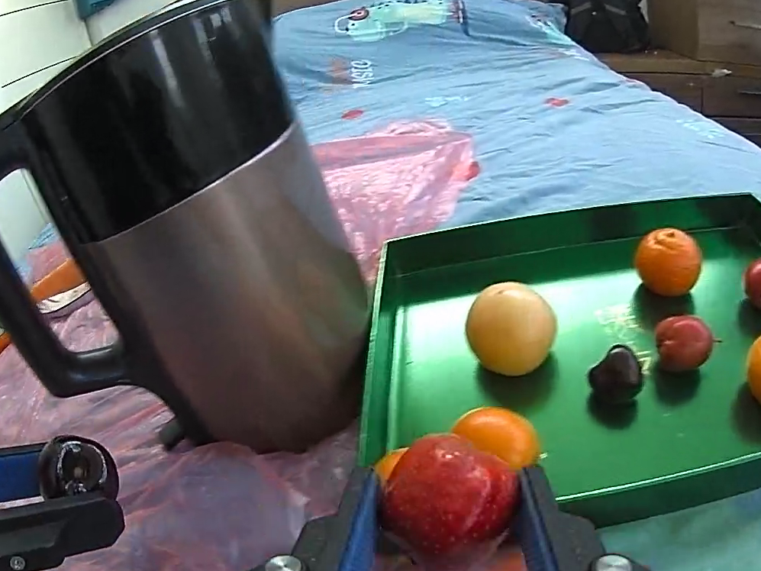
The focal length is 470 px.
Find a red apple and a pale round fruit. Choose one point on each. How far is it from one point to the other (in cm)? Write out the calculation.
Red apple: at (449, 497), depth ~ 10.3 cm
Pale round fruit: at (508, 324), depth ~ 23.9 cm
Offset in the image plane ~ 5.7 cm
Depth offset = 23.9 - 10.3 = 13.6 cm
Total distance = sqrt(offset in the image plane**2 + depth offset**2) = sqrt(5.7**2 + 13.6**2) = 14.7 cm
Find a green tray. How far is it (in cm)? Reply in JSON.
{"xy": [695, 442], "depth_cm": 20.5}
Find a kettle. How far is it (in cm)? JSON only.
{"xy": [169, 162], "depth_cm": 14.9}
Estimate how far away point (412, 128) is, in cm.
60.2
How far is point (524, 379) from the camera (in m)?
0.257
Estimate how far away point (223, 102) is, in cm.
15.2
